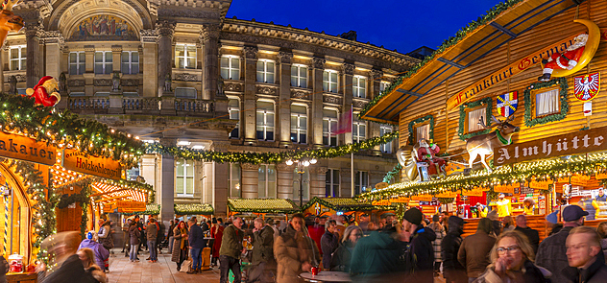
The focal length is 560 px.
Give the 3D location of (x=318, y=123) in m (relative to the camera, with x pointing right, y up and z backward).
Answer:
(0.91, 1.18, -37.47)

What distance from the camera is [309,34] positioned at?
36.7m

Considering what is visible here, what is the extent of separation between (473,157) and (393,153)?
23738 millimetres

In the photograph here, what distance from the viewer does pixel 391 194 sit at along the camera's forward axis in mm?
22660

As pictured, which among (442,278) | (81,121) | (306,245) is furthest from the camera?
(442,278)

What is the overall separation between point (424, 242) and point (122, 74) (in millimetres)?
27842

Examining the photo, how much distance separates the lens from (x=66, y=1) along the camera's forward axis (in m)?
30.0

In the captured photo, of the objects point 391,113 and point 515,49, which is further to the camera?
point 391,113

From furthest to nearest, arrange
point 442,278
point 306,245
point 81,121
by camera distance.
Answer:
point 442,278 → point 81,121 → point 306,245

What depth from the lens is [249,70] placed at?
115 ft

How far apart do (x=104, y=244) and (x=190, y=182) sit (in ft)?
59.0

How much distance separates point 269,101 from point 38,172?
2816cm

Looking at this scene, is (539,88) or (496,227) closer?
(496,227)

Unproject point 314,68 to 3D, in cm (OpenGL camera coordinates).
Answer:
(64, 473, -3728)

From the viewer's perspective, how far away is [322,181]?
37.1 metres

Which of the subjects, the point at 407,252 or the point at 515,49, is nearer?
the point at 407,252

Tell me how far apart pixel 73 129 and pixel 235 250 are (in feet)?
14.1

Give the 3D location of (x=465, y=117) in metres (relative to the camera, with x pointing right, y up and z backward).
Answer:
(5.50, 0.80, -20.27)

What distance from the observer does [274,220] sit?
103 feet

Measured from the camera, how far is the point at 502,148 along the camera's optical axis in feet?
59.5

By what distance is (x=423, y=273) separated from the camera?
7326 millimetres

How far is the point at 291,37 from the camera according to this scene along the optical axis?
36254 millimetres

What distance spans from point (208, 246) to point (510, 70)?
11.2m
